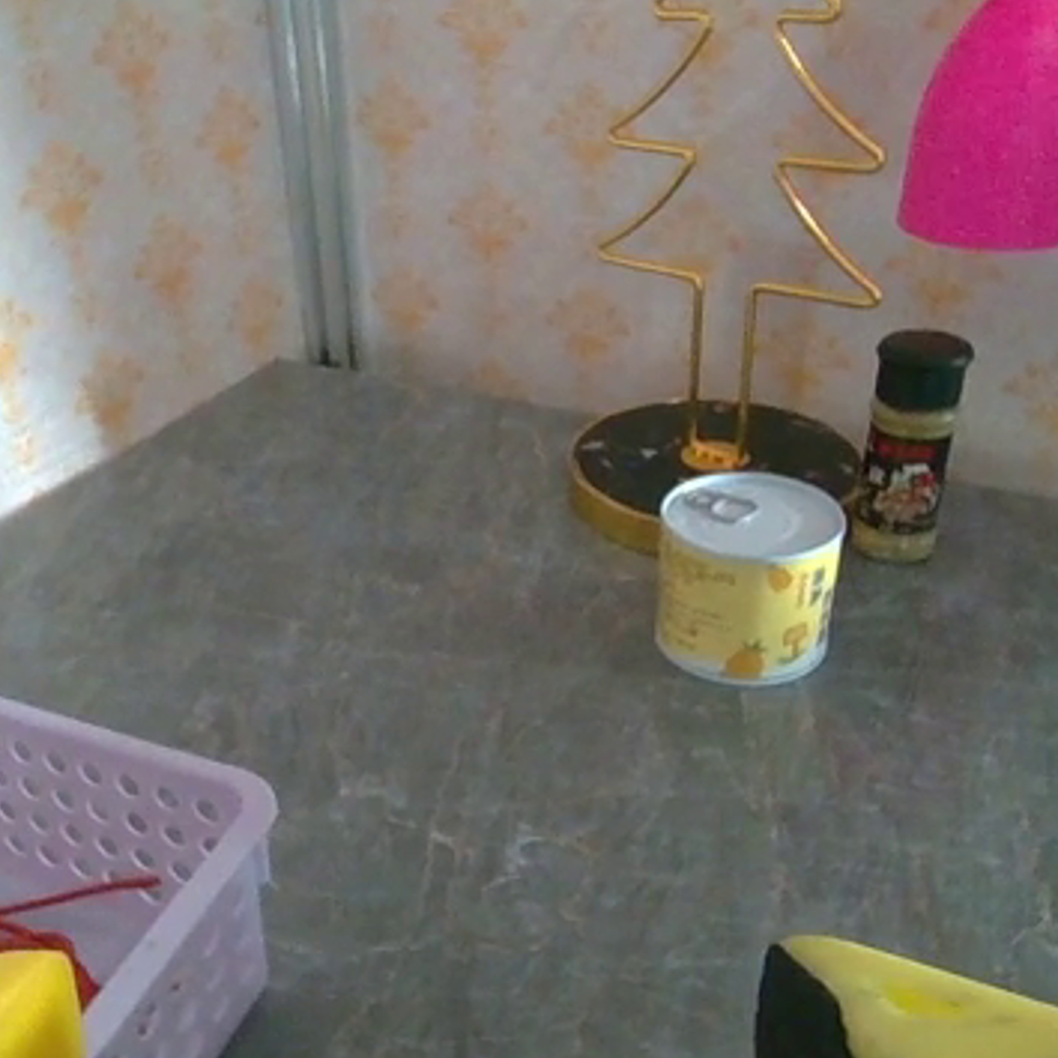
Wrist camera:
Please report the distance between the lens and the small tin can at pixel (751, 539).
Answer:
Depth: 47.6 centimeters.
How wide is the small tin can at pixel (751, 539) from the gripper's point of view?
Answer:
I'd put it at 6.9 centimeters.
